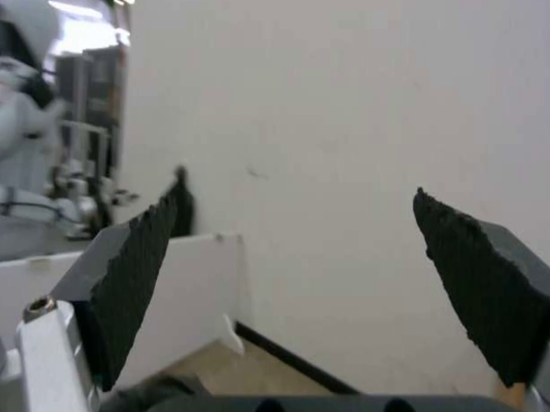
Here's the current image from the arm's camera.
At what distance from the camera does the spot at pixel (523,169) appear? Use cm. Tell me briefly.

The z-distance from the camera to the spot at pixel (523,169) is 91.6 centimetres.

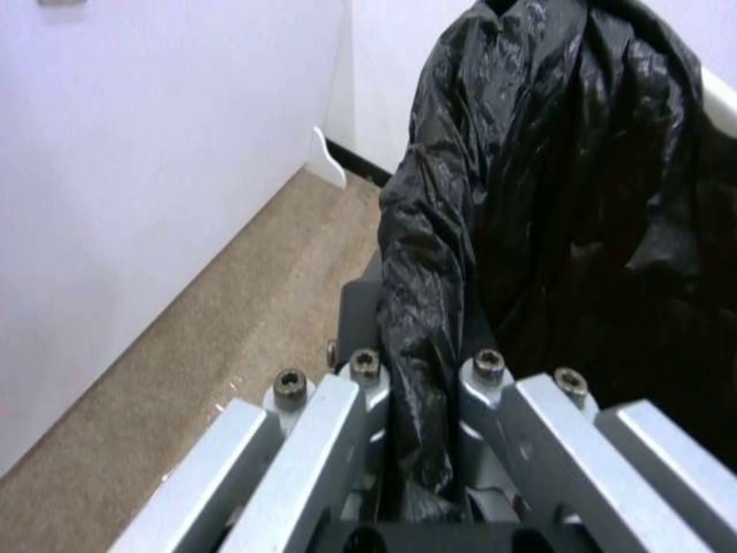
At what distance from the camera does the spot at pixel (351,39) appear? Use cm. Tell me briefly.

The z-distance from the camera to the spot at pixel (351,39) is 110.0 centimetres.

